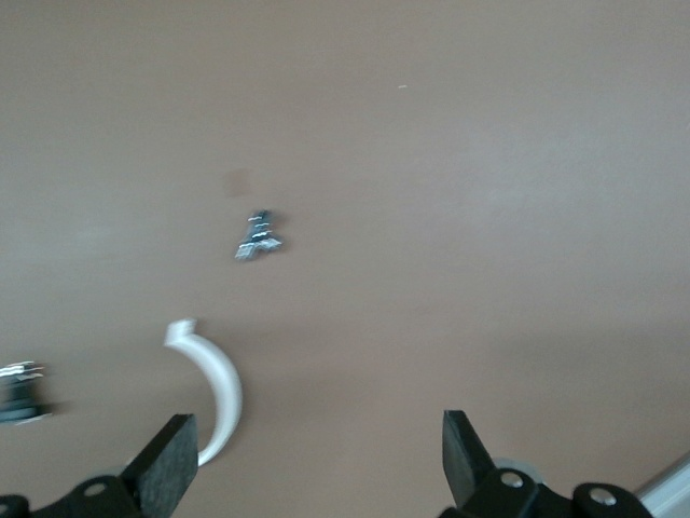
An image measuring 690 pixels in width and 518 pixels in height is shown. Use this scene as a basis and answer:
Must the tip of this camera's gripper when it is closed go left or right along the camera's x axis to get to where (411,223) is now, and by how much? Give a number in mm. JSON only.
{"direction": "right", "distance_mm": 81}

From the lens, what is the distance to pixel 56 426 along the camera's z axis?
0.487 m

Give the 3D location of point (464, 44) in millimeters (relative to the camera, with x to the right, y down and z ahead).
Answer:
(129, -244, 463)

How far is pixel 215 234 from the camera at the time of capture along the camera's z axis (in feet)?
1.561

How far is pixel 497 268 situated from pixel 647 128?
0.227 m

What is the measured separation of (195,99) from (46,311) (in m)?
0.300

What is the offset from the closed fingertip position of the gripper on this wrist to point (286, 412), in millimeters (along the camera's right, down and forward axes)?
(-61, 110, 318)

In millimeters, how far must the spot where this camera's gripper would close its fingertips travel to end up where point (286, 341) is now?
322

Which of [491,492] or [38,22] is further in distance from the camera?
[38,22]

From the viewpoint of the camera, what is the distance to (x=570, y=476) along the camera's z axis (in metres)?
0.476

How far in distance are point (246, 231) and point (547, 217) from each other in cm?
34.0

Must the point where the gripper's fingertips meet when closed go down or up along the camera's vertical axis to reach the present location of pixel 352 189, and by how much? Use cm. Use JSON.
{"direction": "up", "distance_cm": 14.6}

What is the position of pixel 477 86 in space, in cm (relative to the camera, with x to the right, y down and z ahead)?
(14.4, -19.7, 46.4)

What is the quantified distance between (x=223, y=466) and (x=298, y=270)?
0.246 metres

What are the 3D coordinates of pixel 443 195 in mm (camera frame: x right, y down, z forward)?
(107, -76, 470)

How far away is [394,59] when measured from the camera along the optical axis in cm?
46.5

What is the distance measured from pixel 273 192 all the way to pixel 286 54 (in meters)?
0.155

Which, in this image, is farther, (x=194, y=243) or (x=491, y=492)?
(x=194, y=243)

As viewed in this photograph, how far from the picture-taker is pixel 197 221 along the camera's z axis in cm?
47.6

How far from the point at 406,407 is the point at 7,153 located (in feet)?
1.786

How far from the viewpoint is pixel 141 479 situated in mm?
113

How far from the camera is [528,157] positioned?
46.6cm

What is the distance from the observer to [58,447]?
48.8 centimetres

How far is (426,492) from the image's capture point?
48.1 centimetres
